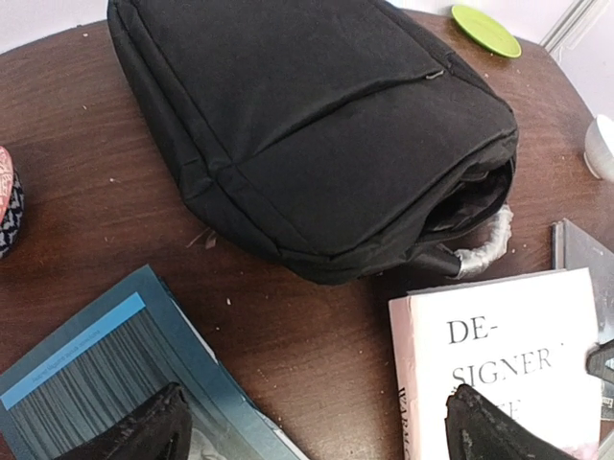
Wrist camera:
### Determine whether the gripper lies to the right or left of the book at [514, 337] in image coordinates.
Left.

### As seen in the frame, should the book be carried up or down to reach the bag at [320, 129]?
Up.

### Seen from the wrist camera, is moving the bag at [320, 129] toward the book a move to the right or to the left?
Right.

